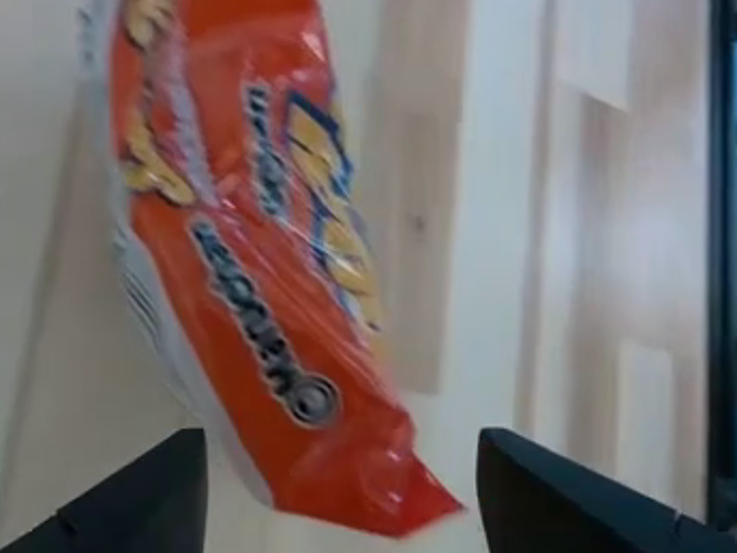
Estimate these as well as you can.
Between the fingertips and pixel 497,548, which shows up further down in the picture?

Pixel 497,548 is further down in the picture.

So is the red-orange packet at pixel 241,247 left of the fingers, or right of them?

The answer is left.

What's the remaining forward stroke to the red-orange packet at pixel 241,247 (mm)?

About 6 mm along the axis.

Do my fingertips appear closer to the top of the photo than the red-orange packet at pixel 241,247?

No.

